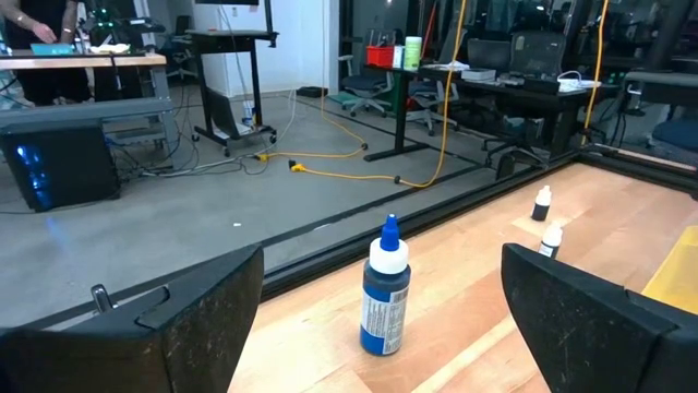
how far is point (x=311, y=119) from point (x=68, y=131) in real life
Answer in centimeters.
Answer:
232.0 cm
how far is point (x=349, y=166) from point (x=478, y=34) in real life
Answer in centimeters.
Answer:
167.2 cm
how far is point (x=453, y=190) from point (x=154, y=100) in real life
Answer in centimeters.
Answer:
210.3 cm
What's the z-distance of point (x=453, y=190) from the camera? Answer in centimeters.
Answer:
247.1 cm
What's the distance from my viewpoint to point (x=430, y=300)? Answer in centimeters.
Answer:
33.9 cm
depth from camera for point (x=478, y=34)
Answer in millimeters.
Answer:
3092 mm
